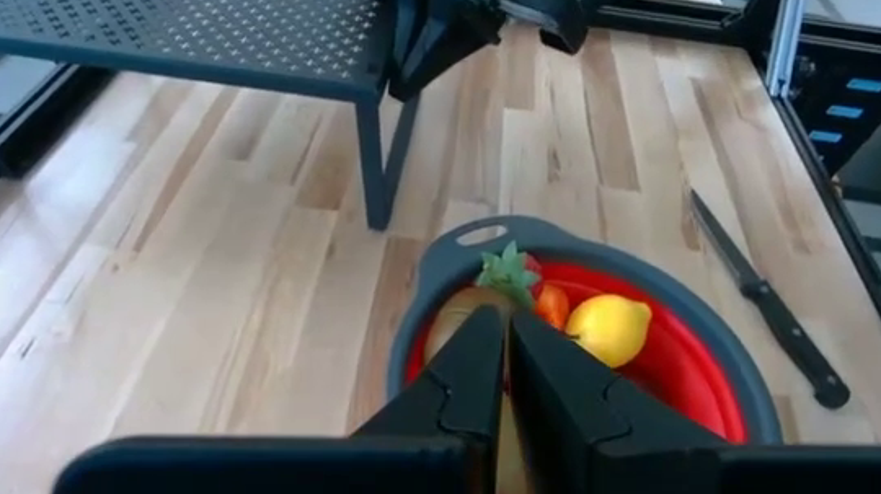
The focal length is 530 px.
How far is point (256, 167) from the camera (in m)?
0.46
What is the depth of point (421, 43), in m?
0.35
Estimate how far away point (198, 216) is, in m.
0.42
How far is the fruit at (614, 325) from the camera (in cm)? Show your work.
True span ≈ 4.3 cm
Opposite edges: (583, 301), (642, 347)
Apparent span = √((642 - 583)² + (347 - 301)²) = 75 px
Distance from the camera = focal length × true span / apparent span = 530 × 4.3 / 75 = 30.4 cm
